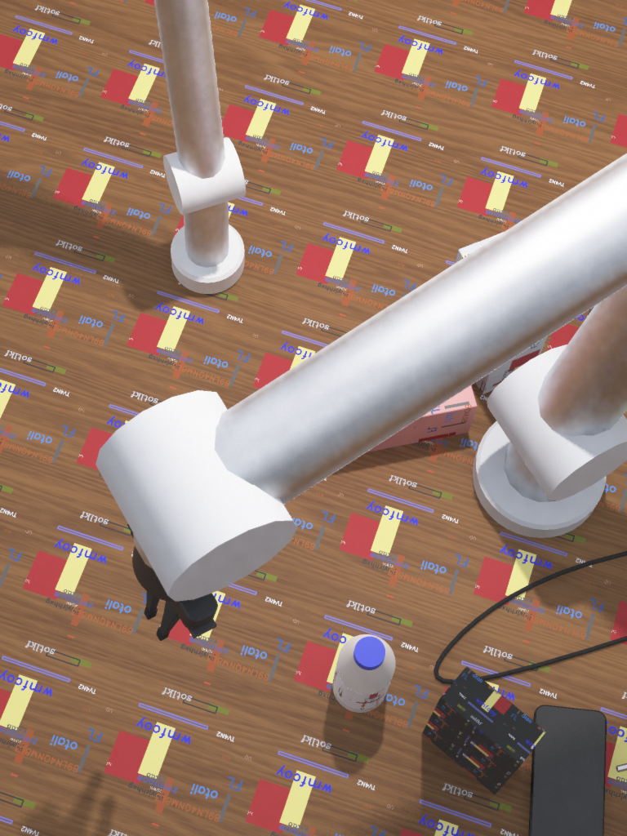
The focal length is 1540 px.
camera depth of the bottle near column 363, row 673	1.49 m
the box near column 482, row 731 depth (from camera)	1.43 m
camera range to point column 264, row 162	1.85 m
